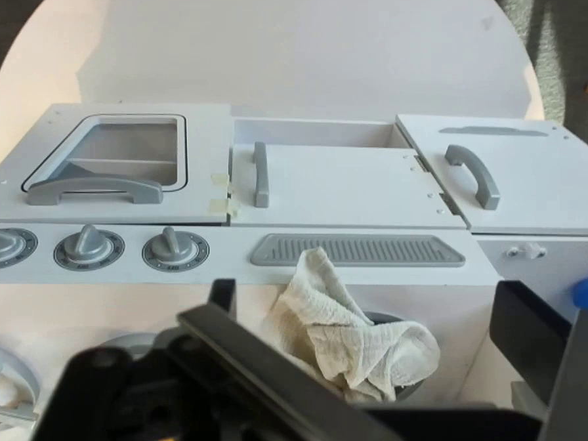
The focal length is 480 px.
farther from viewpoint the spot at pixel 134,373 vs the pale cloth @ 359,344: The pale cloth @ 359,344.
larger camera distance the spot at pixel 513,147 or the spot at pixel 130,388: The spot at pixel 513,147.
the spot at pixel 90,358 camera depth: 9.9 cm.
